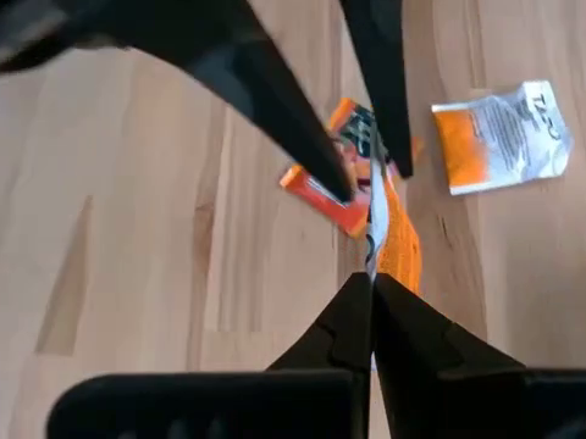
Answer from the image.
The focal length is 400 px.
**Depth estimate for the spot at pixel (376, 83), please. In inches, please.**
Roughly 4.0 in.

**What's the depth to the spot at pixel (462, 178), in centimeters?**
Roughly 23.6 cm.

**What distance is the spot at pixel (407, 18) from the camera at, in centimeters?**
Roughly 28.6 cm.

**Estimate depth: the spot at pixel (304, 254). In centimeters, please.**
Roughly 25.8 cm.

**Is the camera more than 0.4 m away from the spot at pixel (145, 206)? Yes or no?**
No.

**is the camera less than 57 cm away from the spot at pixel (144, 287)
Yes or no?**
Yes.

